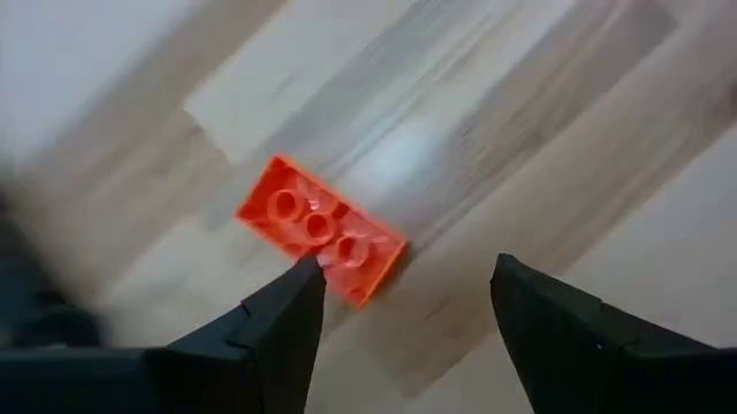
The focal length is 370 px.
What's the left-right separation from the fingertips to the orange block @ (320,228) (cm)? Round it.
3 cm to the left

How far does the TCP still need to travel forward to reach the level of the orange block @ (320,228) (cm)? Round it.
4 cm

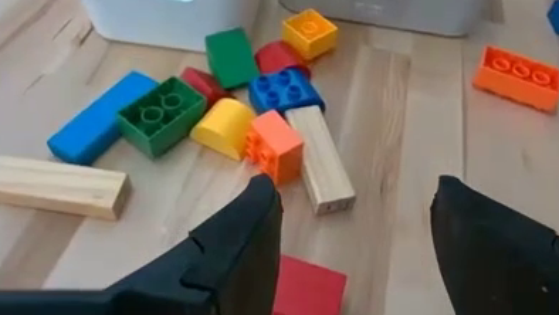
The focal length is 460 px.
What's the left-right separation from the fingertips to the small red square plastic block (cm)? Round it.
1 cm to the left

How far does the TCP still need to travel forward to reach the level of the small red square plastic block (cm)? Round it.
8 cm

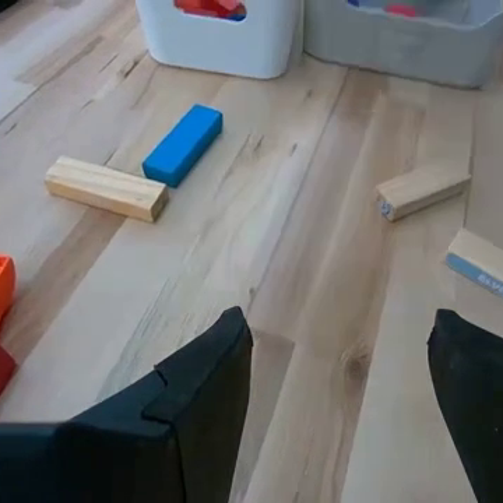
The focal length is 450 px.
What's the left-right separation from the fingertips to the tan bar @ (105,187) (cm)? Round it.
13 cm to the left

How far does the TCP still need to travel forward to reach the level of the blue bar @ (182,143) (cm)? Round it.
23 cm

